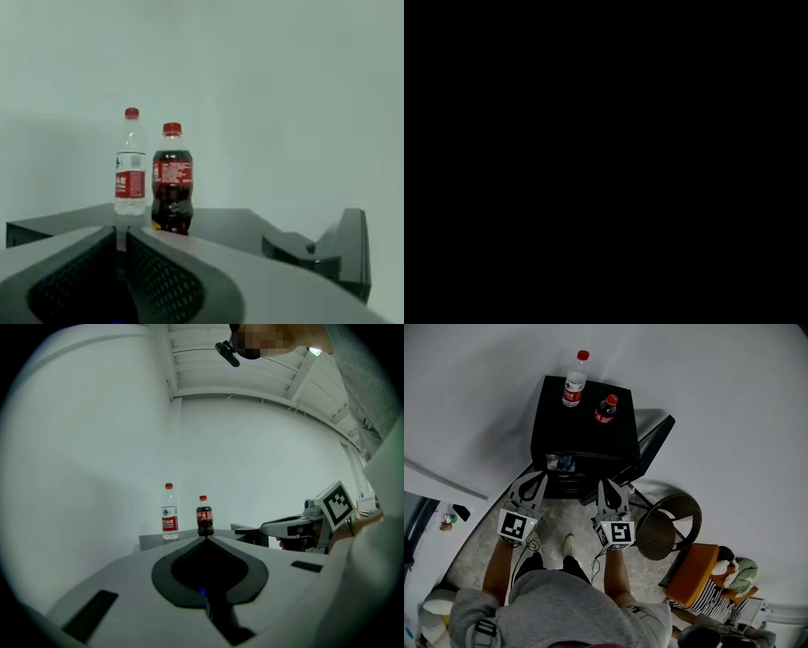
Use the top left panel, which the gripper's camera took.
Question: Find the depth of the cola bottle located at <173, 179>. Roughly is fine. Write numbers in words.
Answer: Twenty-eight centimetres

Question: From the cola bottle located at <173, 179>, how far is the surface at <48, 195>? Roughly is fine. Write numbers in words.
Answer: Forty-one centimetres

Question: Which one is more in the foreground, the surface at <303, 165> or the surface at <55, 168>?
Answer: The surface at <55, 168>

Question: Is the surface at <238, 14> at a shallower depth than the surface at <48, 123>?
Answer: No

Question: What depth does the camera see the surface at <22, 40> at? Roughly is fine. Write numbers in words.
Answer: Thirty-seven centimetres

